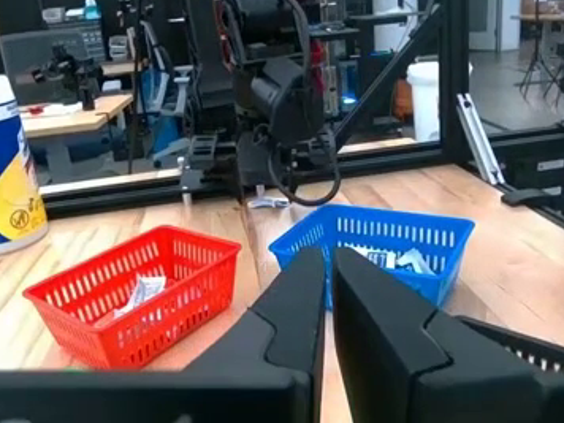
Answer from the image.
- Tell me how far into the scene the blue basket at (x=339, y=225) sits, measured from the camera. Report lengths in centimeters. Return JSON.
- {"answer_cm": 51.8}
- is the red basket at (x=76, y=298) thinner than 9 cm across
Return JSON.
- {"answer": false}
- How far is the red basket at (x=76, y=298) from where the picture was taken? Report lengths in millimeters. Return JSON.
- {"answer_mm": 437}
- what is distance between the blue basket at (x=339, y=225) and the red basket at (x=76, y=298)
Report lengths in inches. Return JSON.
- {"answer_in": 10.0}
